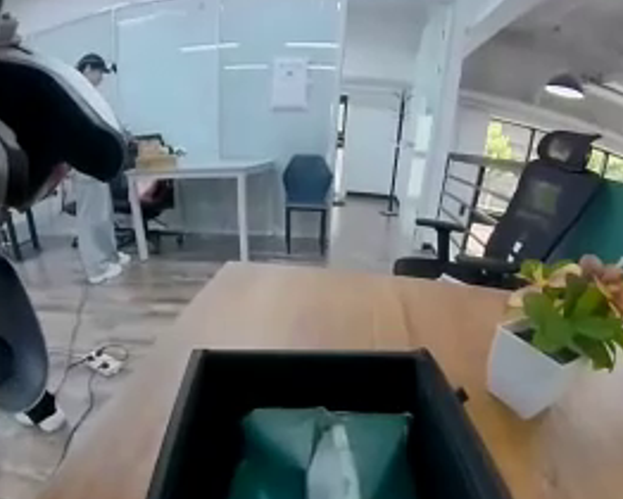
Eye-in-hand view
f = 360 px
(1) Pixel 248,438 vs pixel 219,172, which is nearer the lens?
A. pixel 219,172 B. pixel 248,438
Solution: B.
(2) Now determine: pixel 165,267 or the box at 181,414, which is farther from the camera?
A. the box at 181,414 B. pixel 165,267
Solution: B.
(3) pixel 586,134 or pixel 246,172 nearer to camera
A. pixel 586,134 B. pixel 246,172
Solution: A.
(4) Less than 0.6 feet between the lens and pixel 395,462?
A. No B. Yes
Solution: B.
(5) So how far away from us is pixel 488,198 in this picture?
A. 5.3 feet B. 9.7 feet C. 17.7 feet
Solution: B.
